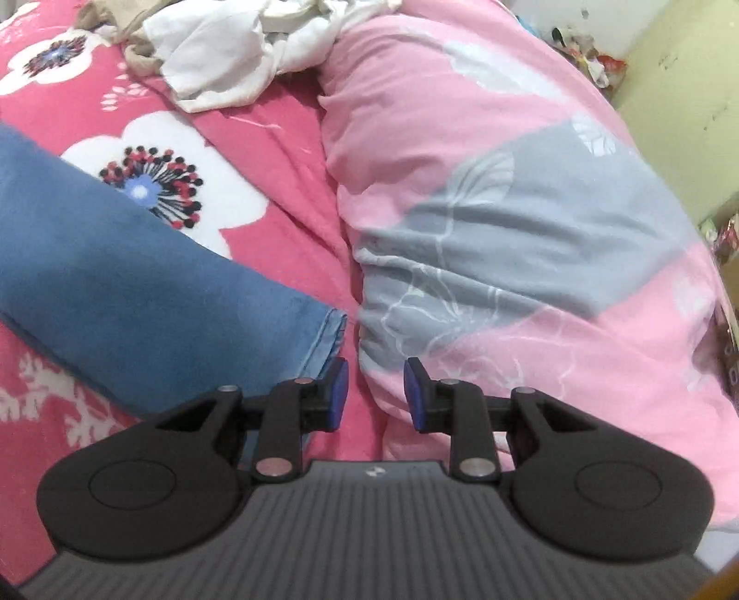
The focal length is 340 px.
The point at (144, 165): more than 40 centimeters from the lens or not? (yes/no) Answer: No.
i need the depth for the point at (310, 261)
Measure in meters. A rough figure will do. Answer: 0.27 meters.
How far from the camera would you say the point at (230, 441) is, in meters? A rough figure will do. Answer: 0.07 meters.
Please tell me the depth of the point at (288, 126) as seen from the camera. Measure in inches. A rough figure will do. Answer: 13 inches.
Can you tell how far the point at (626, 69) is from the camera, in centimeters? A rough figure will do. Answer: 99 centimeters.
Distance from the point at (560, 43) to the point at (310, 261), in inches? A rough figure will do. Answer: 61 inches.
